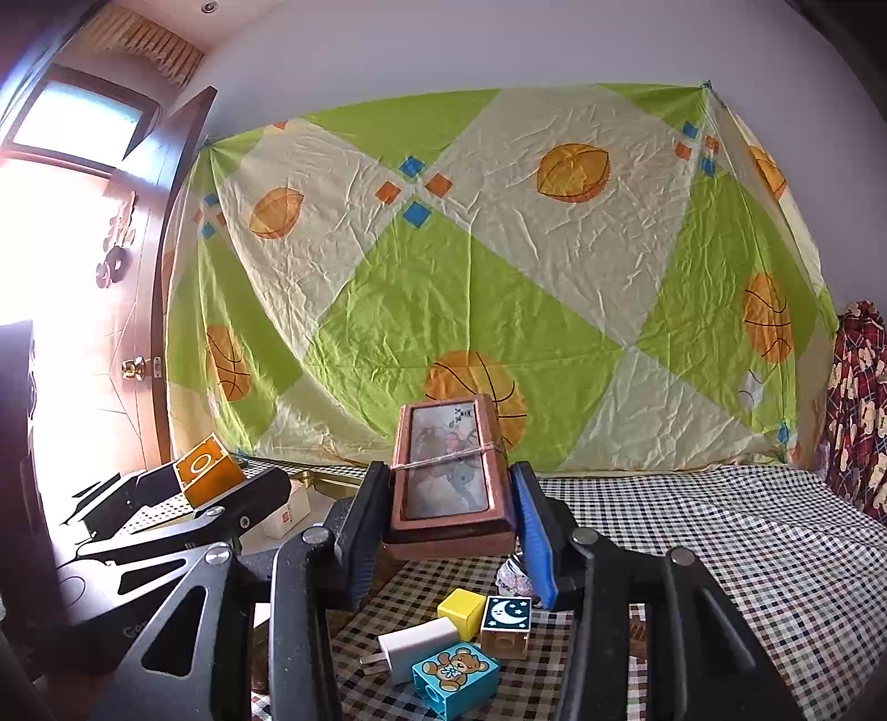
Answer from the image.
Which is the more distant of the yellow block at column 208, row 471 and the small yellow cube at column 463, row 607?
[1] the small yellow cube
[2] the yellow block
1
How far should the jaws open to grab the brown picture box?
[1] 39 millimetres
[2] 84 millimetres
1
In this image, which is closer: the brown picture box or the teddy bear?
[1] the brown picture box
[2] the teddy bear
1
